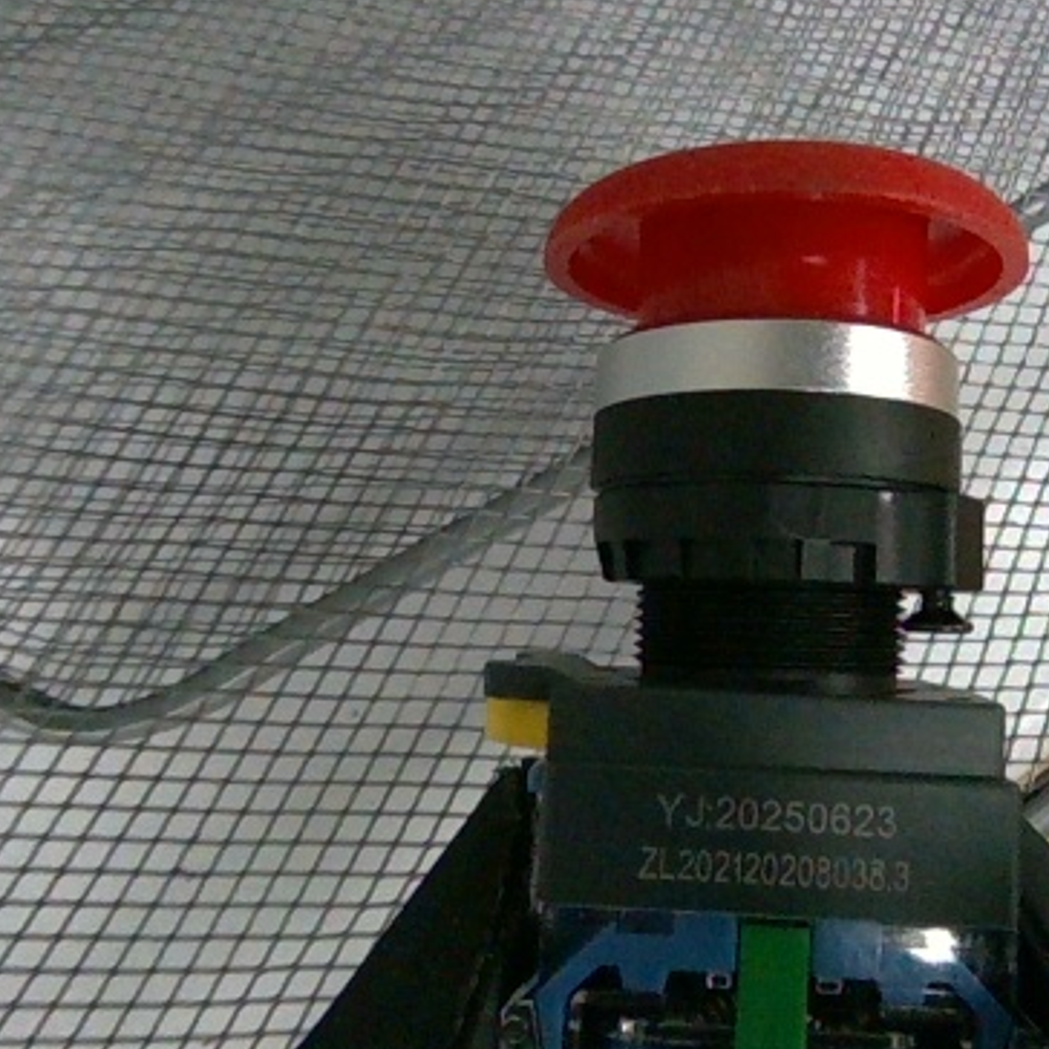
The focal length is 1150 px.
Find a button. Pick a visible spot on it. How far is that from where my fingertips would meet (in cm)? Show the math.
Where the fingertips would meet: at (725, 775), depth ≈ 10.2 cm
Button: at (785, 257), depth ≈ 8.0 cm
Forward = object depth − fingertip depth = 8.0 − 10.2 = -2.2 cm
Right of the fingertips ≈ 0.2 cm
Down from the fingertips ≈ -4.0 cm
Total distance = √(forward² + right² + down²) = √((-2.2)² + 0.2² + (-4.0)²) = 4.6 cm
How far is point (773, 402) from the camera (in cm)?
7.8
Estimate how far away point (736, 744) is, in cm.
7.5
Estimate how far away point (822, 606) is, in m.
0.080
